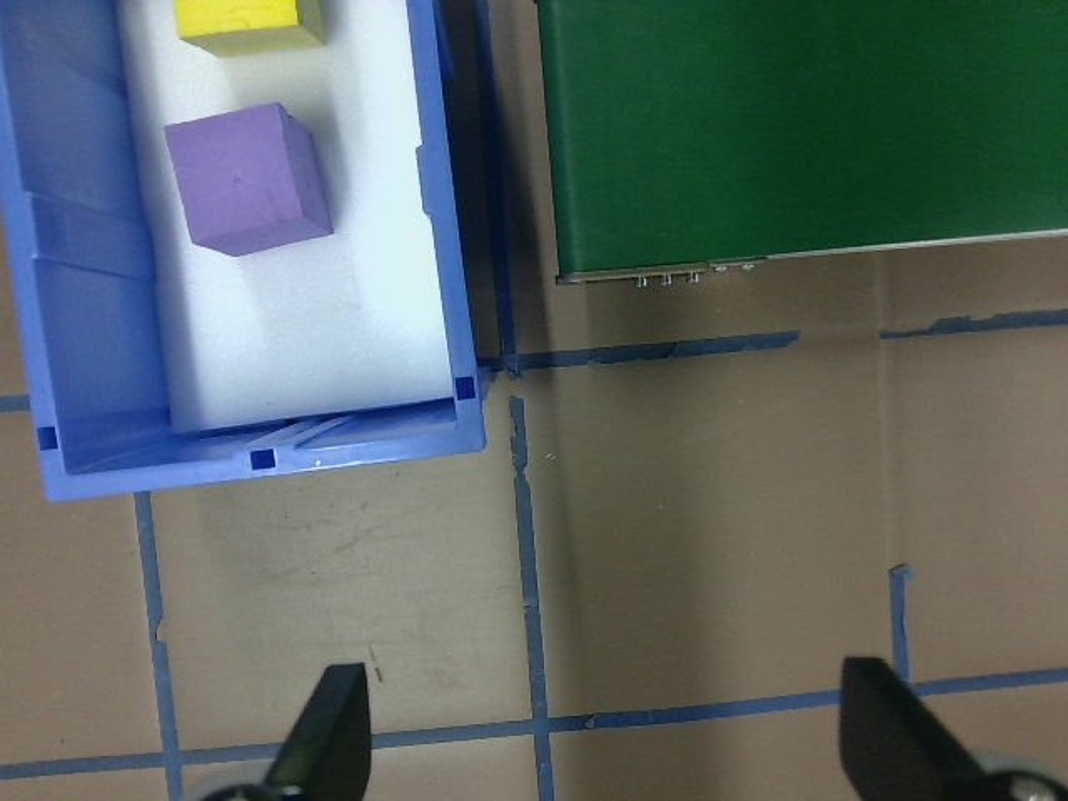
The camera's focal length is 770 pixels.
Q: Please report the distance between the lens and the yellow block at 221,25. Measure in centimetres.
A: That's 39.4 centimetres.
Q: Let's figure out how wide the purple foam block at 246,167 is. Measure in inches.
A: Probably around 2.8 inches.
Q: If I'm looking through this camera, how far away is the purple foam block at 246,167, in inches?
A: 15.4 inches or so.
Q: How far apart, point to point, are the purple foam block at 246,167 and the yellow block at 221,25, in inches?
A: Somewhere around 2.9 inches.
